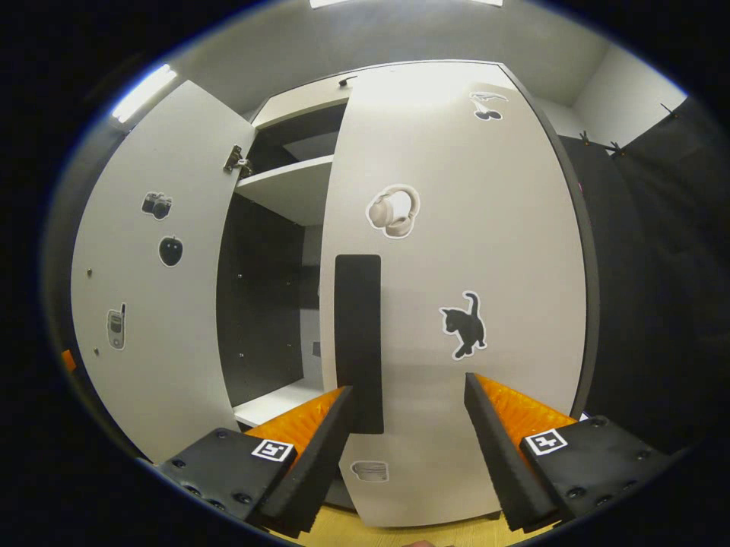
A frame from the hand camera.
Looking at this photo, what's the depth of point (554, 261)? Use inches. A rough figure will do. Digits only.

7

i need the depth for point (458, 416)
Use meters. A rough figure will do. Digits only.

0.18

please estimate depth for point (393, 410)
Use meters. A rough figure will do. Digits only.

0.19

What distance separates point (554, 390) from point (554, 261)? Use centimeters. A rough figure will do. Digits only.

15

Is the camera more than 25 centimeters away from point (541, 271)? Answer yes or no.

No.

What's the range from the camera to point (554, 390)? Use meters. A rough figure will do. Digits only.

0.16

